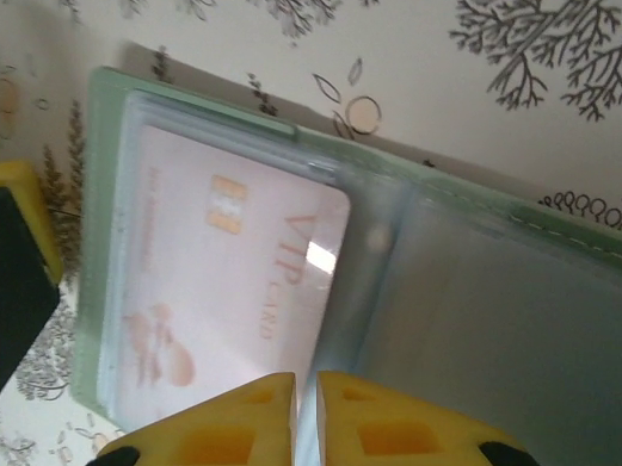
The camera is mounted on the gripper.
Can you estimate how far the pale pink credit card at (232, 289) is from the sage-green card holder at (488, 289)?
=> 57 mm
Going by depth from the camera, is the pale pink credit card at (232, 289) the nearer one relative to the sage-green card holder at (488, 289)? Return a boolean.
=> false
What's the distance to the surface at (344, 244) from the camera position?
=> 95 mm
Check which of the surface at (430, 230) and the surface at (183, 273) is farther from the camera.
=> the surface at (183, 273)
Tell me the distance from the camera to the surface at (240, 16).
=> 99 mm
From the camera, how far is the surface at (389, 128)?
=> 89 mm
